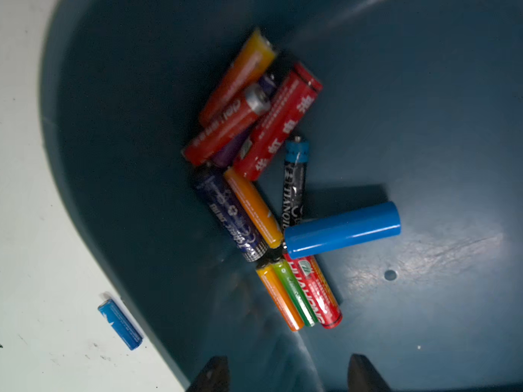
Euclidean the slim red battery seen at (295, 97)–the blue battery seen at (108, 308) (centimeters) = 20.5
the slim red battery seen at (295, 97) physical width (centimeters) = 1.2
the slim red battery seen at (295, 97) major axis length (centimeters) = 4.8
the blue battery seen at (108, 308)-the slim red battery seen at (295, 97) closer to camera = slim red battery
